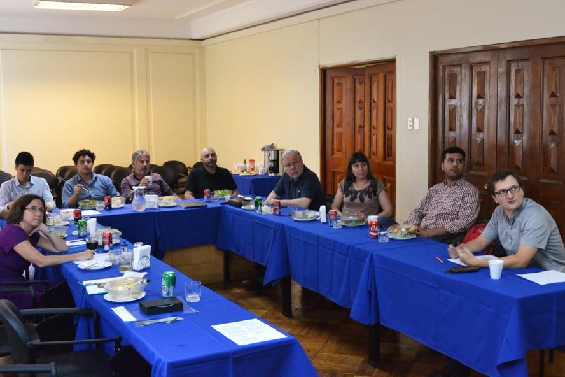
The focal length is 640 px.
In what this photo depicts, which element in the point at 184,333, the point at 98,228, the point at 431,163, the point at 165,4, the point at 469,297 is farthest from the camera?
the point at 165,4

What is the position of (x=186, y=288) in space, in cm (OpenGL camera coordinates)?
(-46, -48, -307)

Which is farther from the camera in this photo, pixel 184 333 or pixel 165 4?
pixel 165 4

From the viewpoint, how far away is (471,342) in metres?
3.17

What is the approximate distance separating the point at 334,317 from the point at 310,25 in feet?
13.8

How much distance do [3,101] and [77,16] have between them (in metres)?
1.66

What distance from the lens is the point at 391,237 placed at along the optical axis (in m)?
4.24

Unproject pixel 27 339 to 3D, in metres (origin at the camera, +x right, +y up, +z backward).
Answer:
(-1.06, -0.63, -2.64)

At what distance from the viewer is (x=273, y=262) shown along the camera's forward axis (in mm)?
4877

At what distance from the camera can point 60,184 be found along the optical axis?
27.2ft

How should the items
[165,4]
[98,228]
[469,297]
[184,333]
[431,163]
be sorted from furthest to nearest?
[165,4], [431,163], [98,228], [469,297], [184,333]

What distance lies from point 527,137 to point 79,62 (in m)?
6.89

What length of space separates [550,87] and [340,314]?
2474 millimetres

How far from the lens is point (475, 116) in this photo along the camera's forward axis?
19.2ft

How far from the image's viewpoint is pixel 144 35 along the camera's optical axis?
9.98 m

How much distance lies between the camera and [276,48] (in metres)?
8.62

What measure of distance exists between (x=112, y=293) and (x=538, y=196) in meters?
3.75

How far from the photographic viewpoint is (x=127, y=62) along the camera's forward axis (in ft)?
32.9

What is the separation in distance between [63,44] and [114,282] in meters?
7.26

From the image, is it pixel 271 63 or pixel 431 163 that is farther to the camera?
pixel 271 63

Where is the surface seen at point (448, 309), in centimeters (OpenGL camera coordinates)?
(85, -62, -331)

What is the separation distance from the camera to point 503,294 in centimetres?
298

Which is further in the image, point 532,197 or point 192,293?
point 532,197
